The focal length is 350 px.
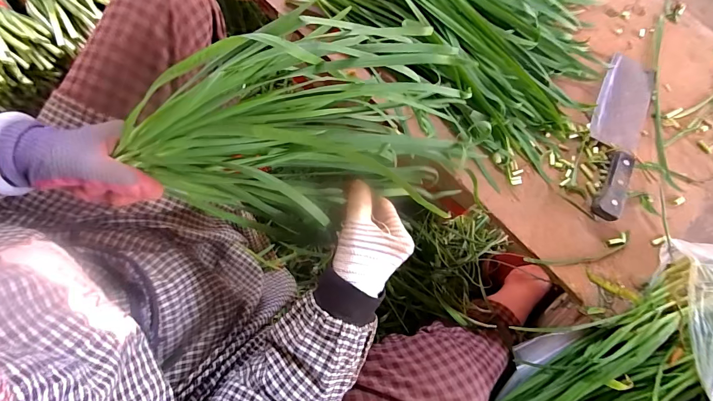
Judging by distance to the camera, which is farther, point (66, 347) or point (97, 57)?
point (97, 57)

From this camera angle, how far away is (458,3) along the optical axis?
1.512ft

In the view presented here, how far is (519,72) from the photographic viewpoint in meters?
0.47

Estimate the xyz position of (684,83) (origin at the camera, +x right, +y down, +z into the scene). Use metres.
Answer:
(0.506, -0.181, 0.539)

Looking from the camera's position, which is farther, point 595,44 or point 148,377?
point 595,44

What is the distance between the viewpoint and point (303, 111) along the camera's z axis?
32.6 centimetres

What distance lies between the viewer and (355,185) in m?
0.35

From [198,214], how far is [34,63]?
25.3 cm

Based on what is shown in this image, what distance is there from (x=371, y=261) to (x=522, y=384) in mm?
297

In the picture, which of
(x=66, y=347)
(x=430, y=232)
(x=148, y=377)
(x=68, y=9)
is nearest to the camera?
(x=66, y=347)

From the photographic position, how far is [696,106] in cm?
52.1

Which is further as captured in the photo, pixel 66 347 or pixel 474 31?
pixel 474 31

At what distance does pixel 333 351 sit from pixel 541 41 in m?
0.48

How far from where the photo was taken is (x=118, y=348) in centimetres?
24.7

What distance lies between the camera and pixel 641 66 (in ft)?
1.75

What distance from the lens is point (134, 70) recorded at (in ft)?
1.26

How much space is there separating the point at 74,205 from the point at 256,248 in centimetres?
26.3

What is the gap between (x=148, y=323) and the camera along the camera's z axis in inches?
12.51

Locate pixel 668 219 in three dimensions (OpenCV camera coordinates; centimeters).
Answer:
(41.9, 2.5, 46.9)

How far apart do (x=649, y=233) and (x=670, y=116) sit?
7.51 inches

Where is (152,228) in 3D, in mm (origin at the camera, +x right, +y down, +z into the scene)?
(-230, 32, 394)

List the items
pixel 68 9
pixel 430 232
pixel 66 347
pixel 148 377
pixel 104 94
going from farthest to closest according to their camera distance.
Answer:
pixel 430 232, pixel 68 9, pixel 104 94, pixel 148 377, pixel 66 347

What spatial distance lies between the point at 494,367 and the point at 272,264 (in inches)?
15.12
